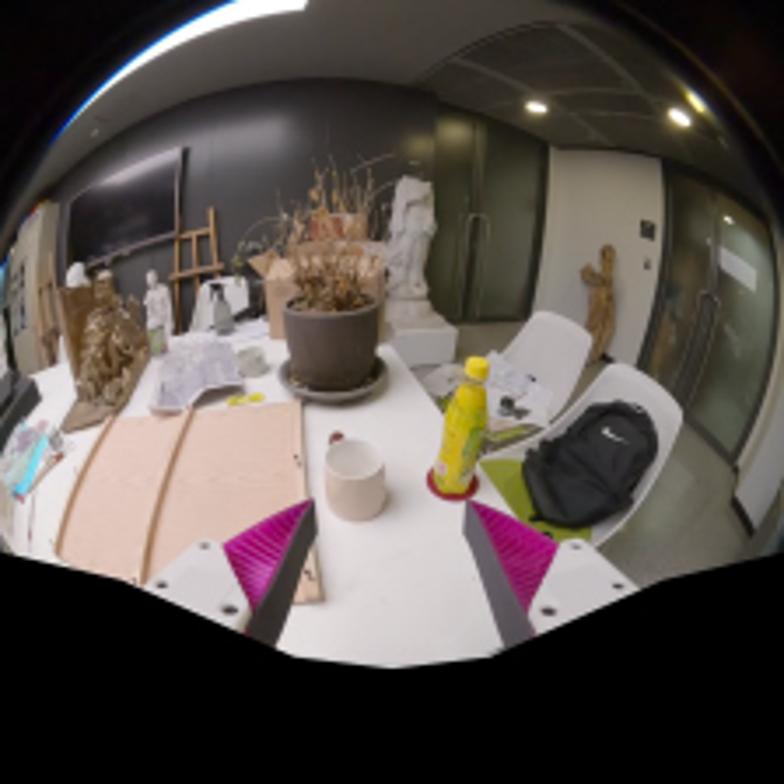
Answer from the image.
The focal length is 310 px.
With respect to the camera, is the dark pot at (x=330, y=351) moved farther or closer when it's brought to the small white cup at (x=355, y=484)? closer
In the image, is the dark pot at (x=330, y=351) up or down from the black bag at (x=586, y=474)? up
Would a person carrying the black bag at (x=586, y=474) over to the dark pot at (x=330, y=351) have to move it toward the right or the left side of the photo? left
